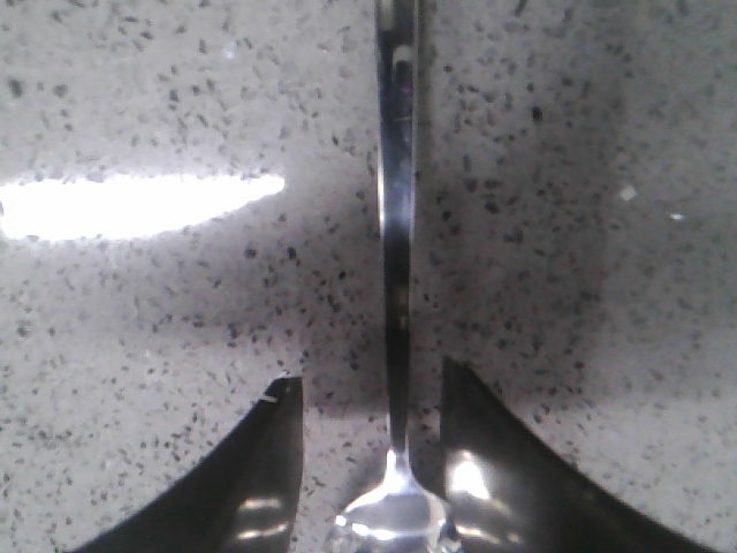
how much further forward from the gripper tips to the spoon at [397, 289]
Answer in m. Return JSON.
=> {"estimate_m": 0.021}
Work out how much the end effector should move sideways and vertically to point at the spoon at [397, 289]. Answer in m. Return JSON. Positive means right and up.
=> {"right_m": 0.004, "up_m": 0.020}
